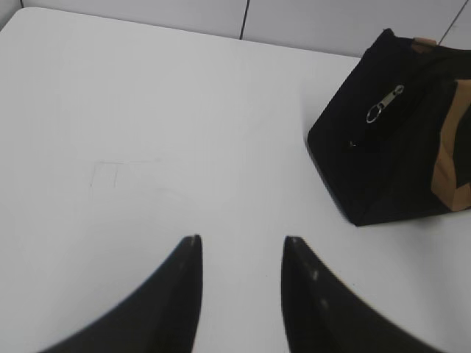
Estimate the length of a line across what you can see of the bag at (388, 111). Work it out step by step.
True span: about 20.7 cm
Opposite edges: (388, 29), (388, 220)
Apparent span = 220 - 29 = 191 px
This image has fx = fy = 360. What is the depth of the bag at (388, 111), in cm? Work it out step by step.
Depth = focal length * true span / apparent span = 360 * 20.7 / 191 = 39.0 cm
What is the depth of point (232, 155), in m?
0.493
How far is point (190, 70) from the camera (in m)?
0.614
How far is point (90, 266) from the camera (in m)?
0.360
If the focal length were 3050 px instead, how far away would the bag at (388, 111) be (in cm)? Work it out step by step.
Depth = focal length * true span / apparent span = 3050 * 20.7 / 191 = 330.5 cm
